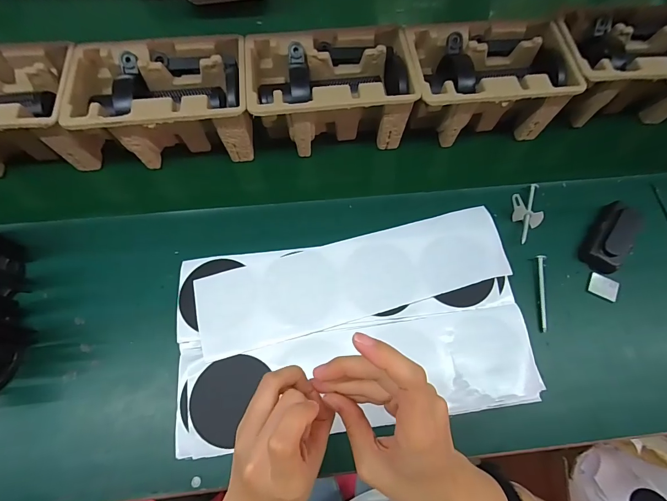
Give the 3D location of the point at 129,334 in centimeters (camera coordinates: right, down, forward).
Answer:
(-25.2, 10.5, 43.8)

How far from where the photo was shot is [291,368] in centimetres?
24.6

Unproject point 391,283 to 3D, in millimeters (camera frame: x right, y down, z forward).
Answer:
(74, 42, 440)

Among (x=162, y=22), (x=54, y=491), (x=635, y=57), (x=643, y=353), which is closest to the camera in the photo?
(x=54, y=491)

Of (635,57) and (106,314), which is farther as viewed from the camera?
(635,57)

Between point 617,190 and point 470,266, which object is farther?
point 617,190

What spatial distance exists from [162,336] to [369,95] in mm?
402

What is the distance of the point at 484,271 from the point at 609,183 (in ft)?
0.892

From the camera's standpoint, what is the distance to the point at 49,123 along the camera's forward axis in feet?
1.481

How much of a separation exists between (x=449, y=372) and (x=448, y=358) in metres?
0.016

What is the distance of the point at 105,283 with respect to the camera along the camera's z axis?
465mm

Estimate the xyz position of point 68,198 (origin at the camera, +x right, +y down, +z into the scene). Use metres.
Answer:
(-0.442, -0.085, 0.606)

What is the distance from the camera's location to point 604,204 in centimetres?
51.1

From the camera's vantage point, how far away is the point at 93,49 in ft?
1.666

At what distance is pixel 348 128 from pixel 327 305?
0.284 m

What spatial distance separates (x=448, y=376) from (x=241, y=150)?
1.371 ft

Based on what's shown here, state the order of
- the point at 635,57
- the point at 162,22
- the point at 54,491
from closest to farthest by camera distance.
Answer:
1. the point at 54,491
2. the point at 635,57
3. the point at 162,22

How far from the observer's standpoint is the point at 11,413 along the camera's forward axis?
1.343ft

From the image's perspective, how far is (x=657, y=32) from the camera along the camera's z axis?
21.59 inches

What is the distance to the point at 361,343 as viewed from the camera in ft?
0.648

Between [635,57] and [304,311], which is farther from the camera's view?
[635,57]

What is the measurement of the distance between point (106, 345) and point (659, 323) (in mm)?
705

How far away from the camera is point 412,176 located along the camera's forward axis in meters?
0.601
